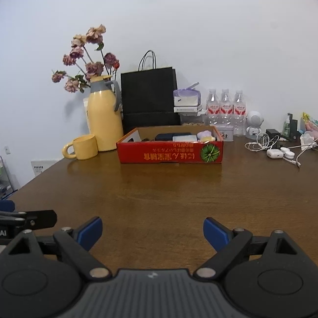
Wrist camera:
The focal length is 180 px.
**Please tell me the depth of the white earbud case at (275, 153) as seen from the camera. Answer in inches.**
20.9 inches.

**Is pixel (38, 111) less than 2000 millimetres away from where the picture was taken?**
Yep.

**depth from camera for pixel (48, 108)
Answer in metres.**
1.033 metres.

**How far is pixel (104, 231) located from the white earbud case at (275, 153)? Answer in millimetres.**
567 millimetres.

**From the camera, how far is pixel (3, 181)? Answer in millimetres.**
1434 millimetres.

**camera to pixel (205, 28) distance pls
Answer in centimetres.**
67.5 centimetres.

